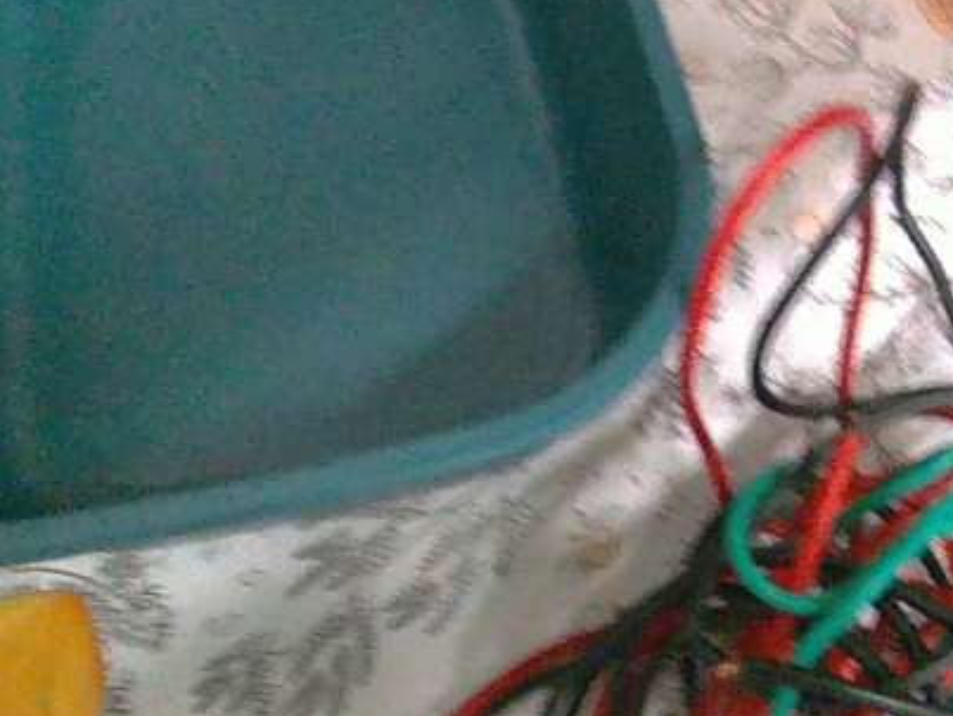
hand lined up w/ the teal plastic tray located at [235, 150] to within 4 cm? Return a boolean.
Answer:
false
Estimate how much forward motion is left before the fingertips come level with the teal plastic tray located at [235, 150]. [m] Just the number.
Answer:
0.154
